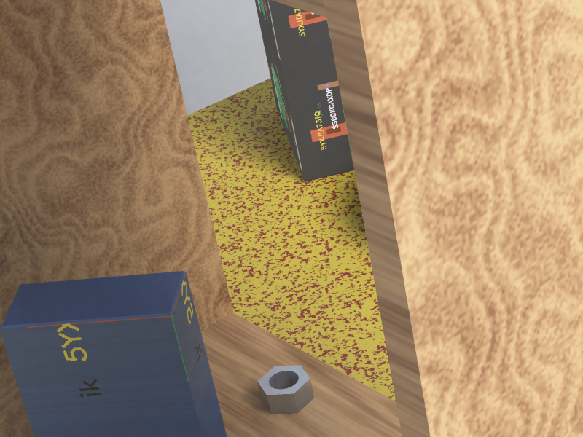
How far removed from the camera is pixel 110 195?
2.244 ft

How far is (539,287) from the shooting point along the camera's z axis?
13.99 inches

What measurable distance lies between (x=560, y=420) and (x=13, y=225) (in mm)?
333

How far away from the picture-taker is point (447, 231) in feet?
1.085

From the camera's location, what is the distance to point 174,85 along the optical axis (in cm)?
68.8

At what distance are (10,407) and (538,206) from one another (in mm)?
384

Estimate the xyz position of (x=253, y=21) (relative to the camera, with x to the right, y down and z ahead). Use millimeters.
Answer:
(-28, -144, 1216)

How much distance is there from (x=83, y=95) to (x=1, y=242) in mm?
67

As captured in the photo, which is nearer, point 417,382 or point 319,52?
point 417,382

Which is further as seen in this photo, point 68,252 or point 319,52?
point 319,52

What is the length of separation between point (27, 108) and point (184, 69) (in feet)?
1.828

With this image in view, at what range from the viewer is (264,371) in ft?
2.310

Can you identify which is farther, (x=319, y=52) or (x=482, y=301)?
(x=319, y=52)

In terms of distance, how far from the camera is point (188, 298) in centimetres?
62.4

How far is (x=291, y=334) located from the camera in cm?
74.1

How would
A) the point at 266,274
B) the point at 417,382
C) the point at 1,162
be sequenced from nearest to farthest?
the point at 417,382 → the point at 1,162 → the point at 266,274

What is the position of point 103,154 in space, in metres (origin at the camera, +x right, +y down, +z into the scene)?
(-0.076, -0.026, 0.676)

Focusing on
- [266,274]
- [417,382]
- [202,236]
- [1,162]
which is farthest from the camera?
[266,274]

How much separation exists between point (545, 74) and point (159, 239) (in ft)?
1.276

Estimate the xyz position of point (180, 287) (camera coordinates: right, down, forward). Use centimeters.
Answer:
(-4.1, 2.5, 61.5)

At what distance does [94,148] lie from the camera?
2.204ft

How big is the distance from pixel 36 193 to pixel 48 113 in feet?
0.107

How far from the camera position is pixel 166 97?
27.07 inches
